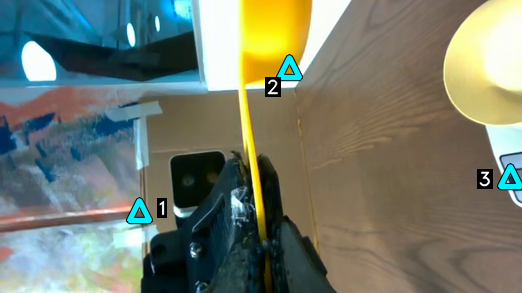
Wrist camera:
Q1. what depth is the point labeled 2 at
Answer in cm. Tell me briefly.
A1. 11.2 cm or so.

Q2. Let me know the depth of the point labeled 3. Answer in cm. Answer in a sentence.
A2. I'd say 29.5 cm.

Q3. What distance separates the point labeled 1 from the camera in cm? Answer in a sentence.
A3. The camera is 89.9 cm from the point labeled 1.

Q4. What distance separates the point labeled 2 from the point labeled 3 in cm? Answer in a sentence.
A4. I get 33.4 cm.

